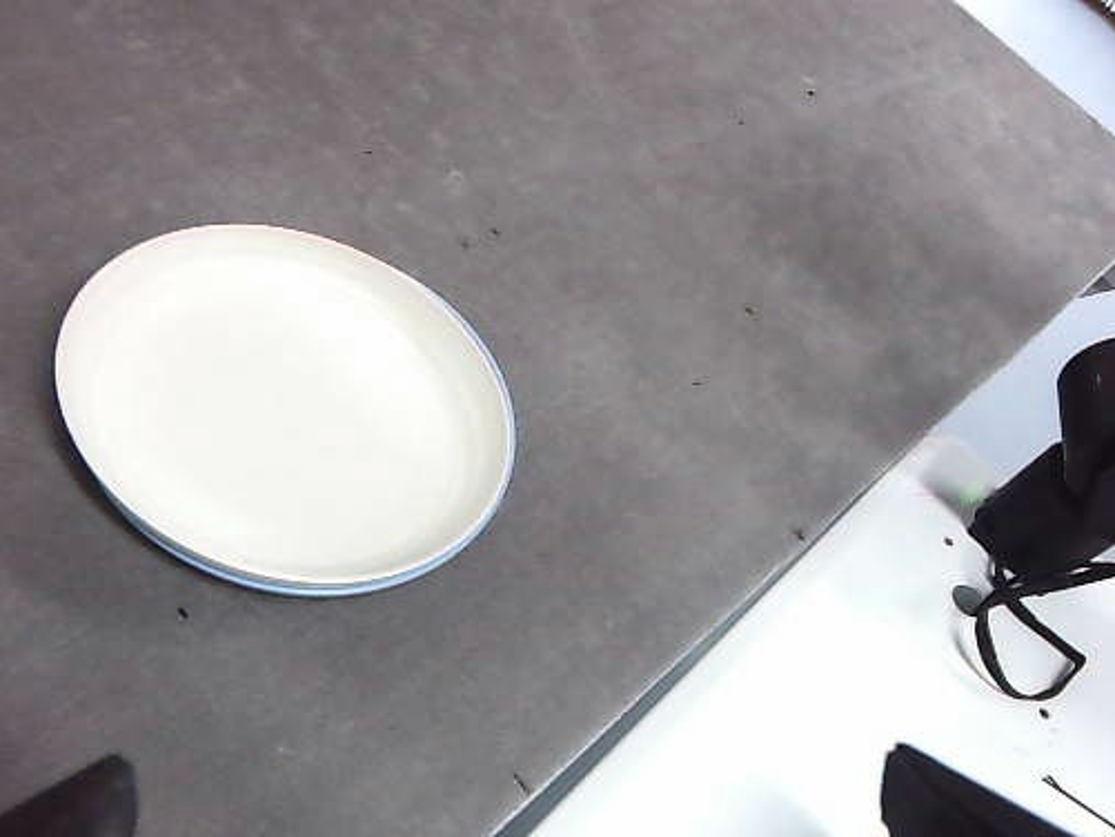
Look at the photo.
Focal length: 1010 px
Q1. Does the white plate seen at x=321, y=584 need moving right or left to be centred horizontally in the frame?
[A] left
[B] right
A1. B

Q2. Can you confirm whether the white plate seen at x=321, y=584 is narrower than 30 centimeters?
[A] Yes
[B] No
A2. A

